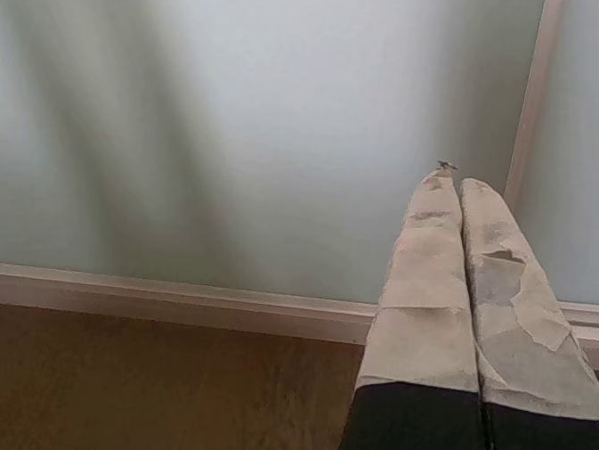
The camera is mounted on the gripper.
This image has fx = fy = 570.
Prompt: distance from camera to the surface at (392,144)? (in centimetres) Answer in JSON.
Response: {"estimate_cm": 59.3}

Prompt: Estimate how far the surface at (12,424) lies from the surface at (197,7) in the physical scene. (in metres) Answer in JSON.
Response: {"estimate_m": 0.643}

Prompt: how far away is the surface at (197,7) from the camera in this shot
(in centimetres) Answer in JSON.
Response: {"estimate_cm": 53.8}

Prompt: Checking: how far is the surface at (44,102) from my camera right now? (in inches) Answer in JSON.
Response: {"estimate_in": 26.7}

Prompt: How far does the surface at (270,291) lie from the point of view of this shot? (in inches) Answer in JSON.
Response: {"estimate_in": 33.9}

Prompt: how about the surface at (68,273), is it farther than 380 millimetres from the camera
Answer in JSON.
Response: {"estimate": true}

